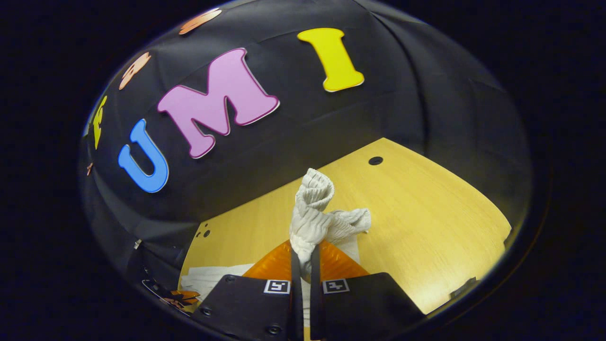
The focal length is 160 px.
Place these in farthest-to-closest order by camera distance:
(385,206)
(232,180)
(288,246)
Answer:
(232,180) → (385,206) → (288,246)

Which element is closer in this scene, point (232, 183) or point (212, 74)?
point (212, 74)

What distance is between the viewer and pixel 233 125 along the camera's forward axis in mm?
416

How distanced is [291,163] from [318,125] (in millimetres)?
181

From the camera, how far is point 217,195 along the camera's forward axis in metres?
0.541

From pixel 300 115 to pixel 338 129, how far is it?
0.486 feet

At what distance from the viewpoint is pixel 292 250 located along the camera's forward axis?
112 mm

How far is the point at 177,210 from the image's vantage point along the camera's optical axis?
533 mm

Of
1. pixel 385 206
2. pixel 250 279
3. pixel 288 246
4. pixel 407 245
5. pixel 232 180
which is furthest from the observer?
pixel 232 180

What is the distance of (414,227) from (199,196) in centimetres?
70.9

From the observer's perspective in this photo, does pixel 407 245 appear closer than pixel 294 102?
Yes

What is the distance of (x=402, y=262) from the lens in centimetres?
14.1

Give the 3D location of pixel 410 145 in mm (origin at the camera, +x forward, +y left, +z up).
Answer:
(554, -488, 151)

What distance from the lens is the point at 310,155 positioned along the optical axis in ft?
1.780

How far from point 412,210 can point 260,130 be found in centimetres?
46.9

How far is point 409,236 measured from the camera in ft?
0.562

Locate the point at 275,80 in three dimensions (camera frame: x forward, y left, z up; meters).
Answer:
(0.376, 0.086, 0.326)

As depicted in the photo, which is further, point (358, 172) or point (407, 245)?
point (358, 172)

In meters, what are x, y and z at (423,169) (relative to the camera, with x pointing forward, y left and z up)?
(0.268, -0.277, 0.013)

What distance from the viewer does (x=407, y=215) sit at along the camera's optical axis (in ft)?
0.677

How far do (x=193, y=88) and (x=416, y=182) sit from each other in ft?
2.211

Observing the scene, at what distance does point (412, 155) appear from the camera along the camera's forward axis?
1.086 feet

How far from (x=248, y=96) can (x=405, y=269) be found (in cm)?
56.9
